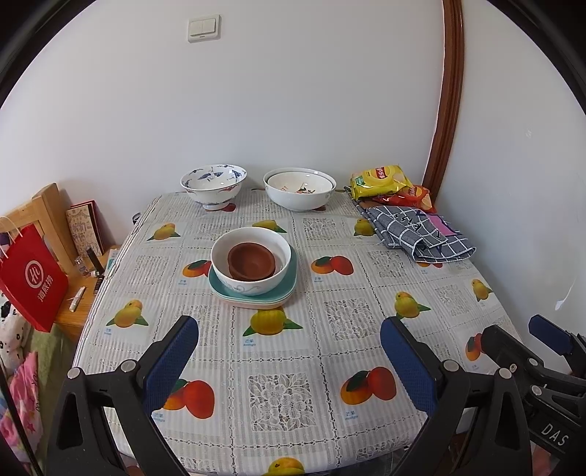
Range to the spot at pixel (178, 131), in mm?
The spot at pixel (178, 131) sits about 536 mm away.

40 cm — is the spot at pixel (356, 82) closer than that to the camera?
No.

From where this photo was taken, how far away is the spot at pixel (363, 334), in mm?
Looks like 317 mm.

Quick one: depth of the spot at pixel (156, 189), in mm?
It's about 633 mm away.

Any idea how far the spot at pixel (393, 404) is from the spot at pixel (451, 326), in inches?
Close to 7.8 in.

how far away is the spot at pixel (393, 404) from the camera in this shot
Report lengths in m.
About 0.232 m.

